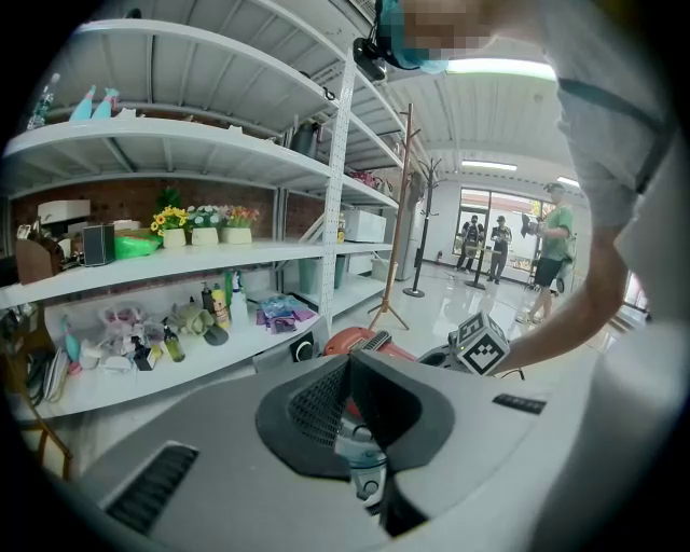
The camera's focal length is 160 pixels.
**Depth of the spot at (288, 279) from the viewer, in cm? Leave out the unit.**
144.6

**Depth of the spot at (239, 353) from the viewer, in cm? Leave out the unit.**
59.4

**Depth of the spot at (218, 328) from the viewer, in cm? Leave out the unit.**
65.9

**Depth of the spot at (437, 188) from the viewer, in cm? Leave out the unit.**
440.9

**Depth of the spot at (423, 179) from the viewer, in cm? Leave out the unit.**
93.6

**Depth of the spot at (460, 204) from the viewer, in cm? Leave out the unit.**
432.0

